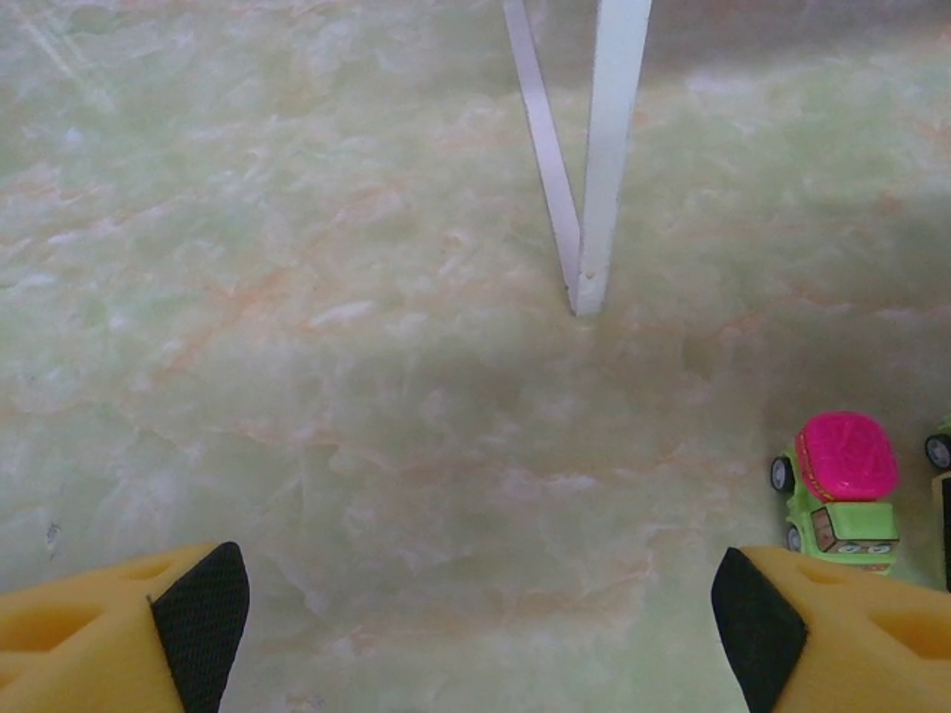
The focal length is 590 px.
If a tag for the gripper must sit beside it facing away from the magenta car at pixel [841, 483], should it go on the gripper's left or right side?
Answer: left
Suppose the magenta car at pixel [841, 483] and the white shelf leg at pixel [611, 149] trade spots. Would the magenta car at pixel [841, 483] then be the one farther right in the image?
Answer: no
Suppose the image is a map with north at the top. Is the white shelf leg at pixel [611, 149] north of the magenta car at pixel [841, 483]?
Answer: yes
